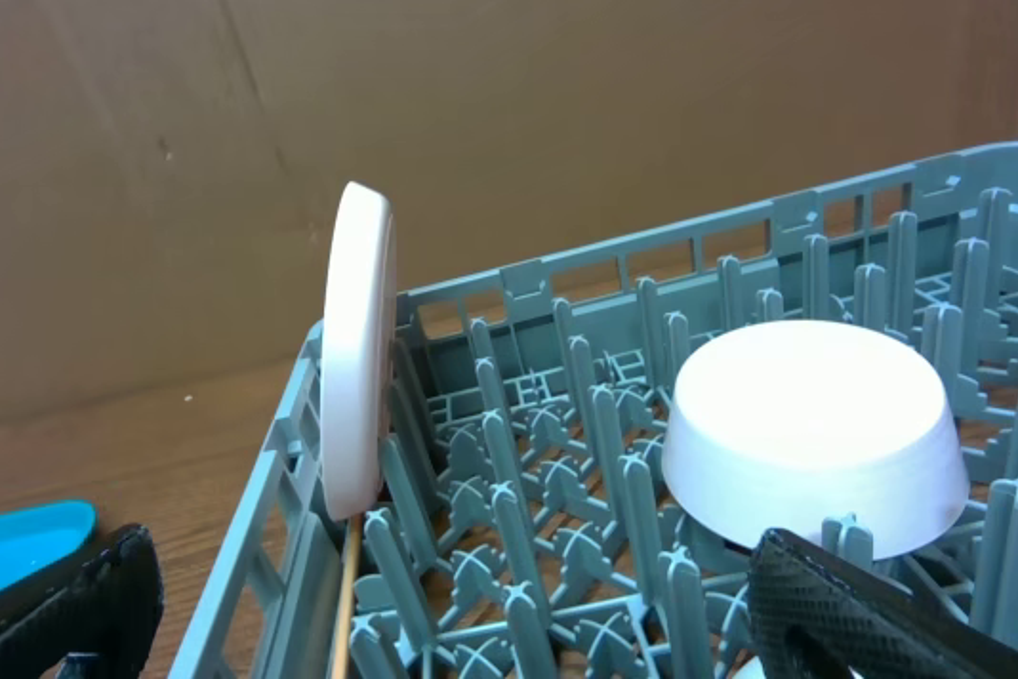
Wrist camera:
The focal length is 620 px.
- max dimension of the standing plate (centimeters): 16.1
- the standing plate grasp width (centimeters): 3.0
- farther item, the thin wooden stick vs the standing plate: thin wooden stick
